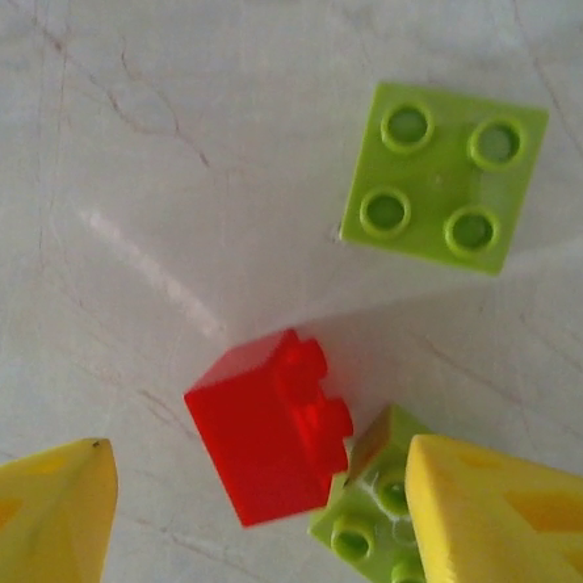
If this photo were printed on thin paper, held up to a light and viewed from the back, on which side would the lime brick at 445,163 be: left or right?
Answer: Left.
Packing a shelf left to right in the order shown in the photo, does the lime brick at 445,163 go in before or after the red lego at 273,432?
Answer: After.
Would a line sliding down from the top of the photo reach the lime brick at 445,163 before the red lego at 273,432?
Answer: Yes.
